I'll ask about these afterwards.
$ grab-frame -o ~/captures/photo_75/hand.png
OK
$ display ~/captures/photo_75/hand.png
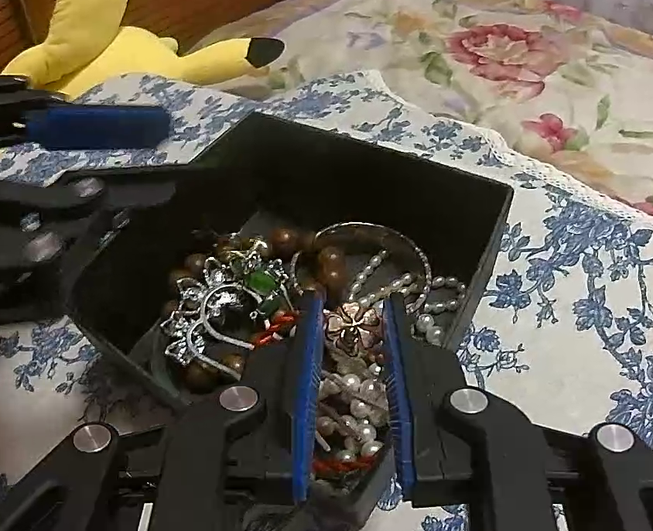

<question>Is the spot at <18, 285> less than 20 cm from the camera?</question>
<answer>Yep</answer>
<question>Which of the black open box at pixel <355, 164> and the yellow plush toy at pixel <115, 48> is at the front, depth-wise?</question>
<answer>The black open box is nearer the lens.</answer>
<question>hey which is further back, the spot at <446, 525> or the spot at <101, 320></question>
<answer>The spot at <101, 320>, by depth.</answer>
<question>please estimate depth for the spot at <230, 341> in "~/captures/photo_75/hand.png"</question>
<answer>I'd say 18.3 cm.</answer>
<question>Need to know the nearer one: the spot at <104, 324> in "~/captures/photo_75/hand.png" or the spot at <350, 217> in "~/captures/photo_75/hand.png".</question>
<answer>The spot at <104, 324> in "~/captures/photo_75/hand.png" is nearer.</answer>
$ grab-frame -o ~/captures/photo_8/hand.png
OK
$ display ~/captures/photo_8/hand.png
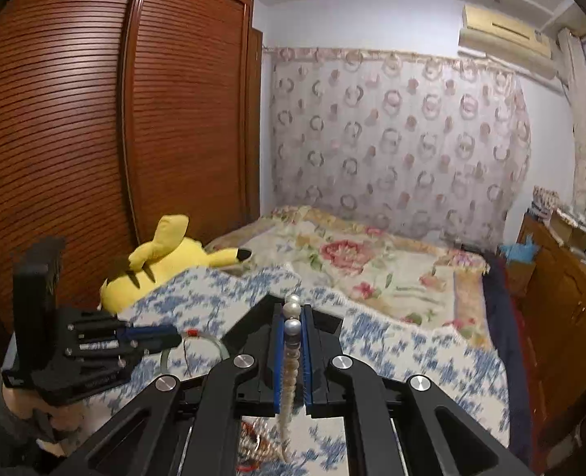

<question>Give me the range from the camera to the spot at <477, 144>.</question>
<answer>Its depth is about 146.2 cm.</answer>
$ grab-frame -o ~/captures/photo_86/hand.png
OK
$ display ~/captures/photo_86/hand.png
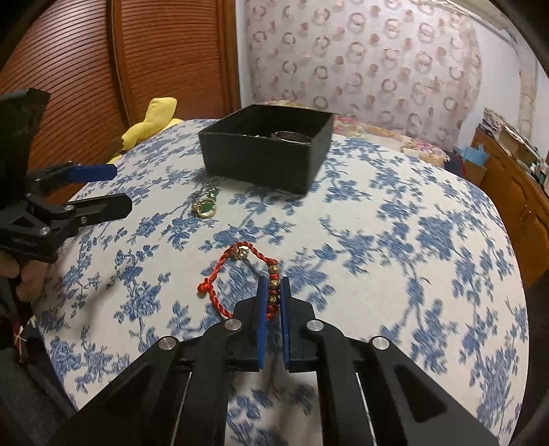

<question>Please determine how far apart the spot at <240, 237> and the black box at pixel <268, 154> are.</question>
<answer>About 8.3 cm apart.</answer>
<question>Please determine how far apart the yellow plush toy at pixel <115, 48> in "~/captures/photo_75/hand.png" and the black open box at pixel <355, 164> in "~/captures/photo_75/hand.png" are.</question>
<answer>About 54.6 cm, straight-line.</answer>
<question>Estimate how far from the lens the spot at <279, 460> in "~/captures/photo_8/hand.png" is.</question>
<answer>That's 19.5 cm.</answer>
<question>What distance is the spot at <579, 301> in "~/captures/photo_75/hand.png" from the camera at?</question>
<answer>I'd say 19.8 cm.</answer>
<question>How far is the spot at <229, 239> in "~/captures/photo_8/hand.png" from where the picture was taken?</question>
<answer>121.0 cm or so.</answer>
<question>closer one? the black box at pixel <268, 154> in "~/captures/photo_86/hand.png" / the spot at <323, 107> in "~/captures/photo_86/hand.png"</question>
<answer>The black box at pixel <268, 154> in "~/captures/photo_86/hand.png", I think.</answer>
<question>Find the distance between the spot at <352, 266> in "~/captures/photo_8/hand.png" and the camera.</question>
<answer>The spot at <352, 266> in "~/captures/photo_8/hand.png" sits about 110.5 cm away.</answer>
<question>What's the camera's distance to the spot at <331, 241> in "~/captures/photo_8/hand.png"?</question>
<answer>Depth: 133.3 cm.</answer>
